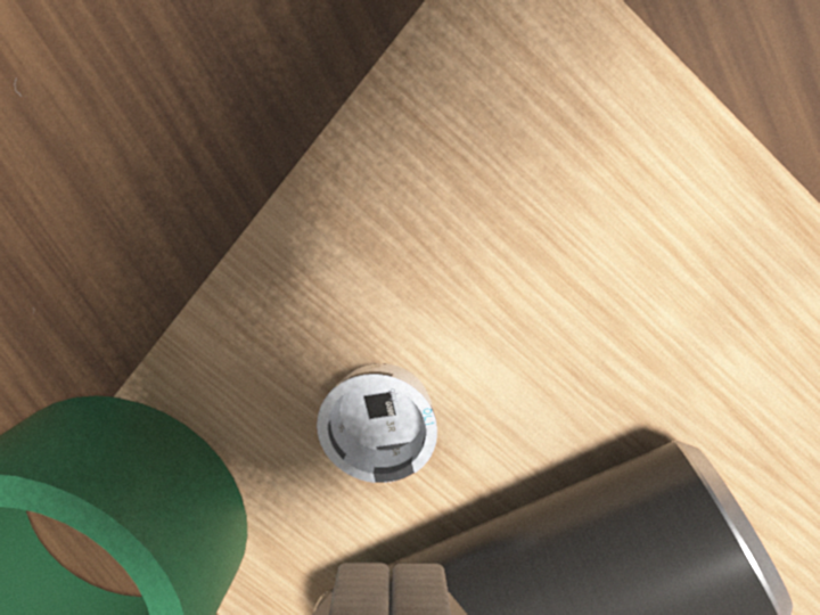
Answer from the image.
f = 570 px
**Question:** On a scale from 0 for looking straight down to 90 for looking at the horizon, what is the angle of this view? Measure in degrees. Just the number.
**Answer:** 18

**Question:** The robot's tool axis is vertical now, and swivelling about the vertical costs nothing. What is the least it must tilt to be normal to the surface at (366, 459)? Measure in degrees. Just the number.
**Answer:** 81

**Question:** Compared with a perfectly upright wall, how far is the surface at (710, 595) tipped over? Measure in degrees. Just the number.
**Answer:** 76

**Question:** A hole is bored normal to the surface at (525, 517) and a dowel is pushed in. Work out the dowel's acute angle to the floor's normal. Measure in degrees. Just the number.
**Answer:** 82

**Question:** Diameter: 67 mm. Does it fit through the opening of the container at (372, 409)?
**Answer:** No.

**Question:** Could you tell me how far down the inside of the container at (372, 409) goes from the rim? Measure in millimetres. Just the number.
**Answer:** 11

